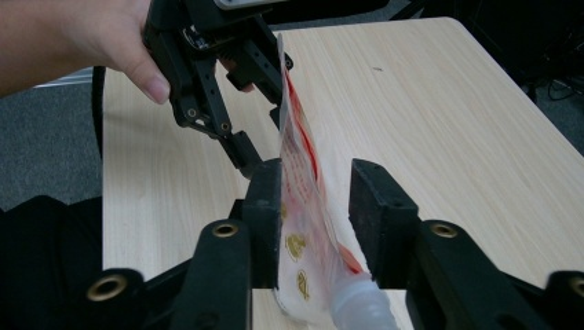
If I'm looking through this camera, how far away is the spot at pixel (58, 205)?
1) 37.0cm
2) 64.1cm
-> 1)
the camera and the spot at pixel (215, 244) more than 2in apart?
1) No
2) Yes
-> 2)
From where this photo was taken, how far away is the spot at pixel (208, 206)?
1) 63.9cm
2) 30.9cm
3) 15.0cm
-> 2)
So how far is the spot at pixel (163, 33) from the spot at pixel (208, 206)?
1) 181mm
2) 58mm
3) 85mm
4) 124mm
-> 1)
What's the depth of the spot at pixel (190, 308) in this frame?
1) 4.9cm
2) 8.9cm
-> 1)
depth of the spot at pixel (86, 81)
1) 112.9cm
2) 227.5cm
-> 1)
